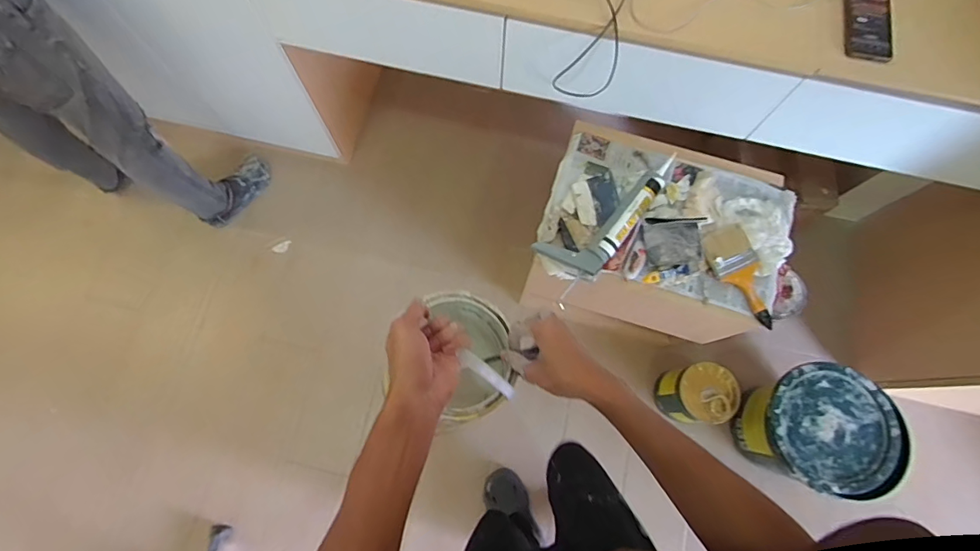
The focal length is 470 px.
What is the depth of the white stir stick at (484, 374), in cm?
52.9
